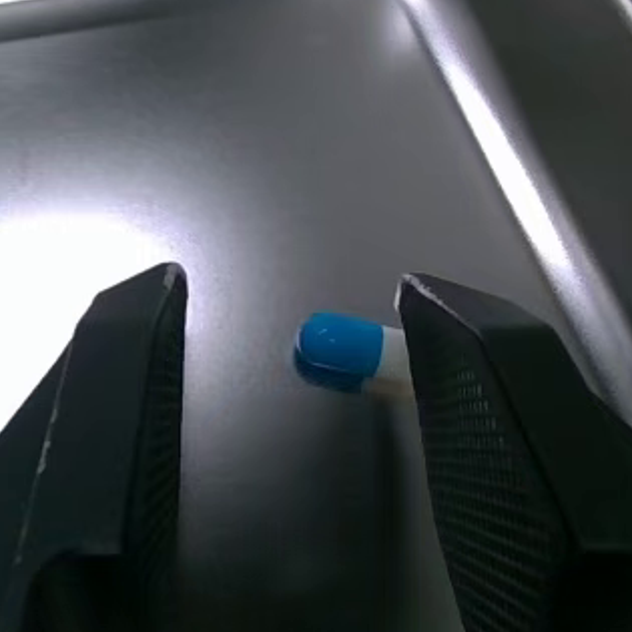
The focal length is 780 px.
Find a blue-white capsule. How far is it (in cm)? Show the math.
Location: (344, 348)
Endpoints: (350, 393), (360, 317)
Span in the image = sqrt((360 - 350)**2 + (393 - 317)**2) = 77 px
True span ~ 1.0 cm
Distance from the camera = focal length * true span / span in the image = 780 * 1.0 / 77 = 10.1 cm
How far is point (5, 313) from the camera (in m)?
0.11
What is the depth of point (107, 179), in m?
0.12
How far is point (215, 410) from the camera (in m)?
0.10
